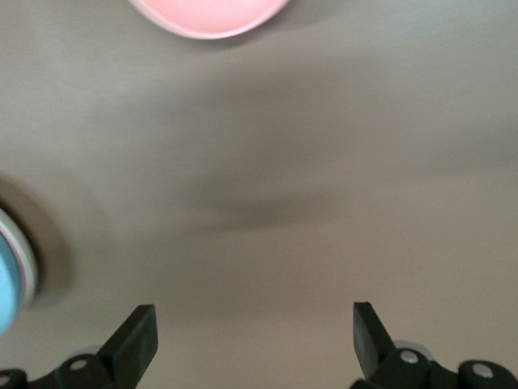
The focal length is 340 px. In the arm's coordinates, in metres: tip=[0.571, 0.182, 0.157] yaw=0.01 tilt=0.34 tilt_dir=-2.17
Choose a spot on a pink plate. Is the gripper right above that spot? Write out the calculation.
Pink plate: pixel (200, 7)
Spot straight below the gripper: (299, 184)
Gap right in the image ≈ -0.074 m
Gap up in the image ≈ 0.146 m
Image right, in the arm's axes = (cos(yaw), sin(yaw)) = (cos(0.01), sin(0.01)) = (1.000, 0.010)
Image up, in the arm's axes = (-sin(yaw), cos(yaw)) = (-0.010, 1.000)
Move = gap right × image right + gap up × image up = -0.074 × (1.000, 0.010) + 0.146 × (-0.010, 1.000) = (-0.075, 0.145) m
Goal = tip + move = (0.571, 0.182) + (-0.075, 0.145) = (0.496, 0.327) m
Length of the move = √((-0.075)² + 0.145²) = 0.163 m
Lined up (within 0.02 m)? 0.163 ≥ 0.02, so no
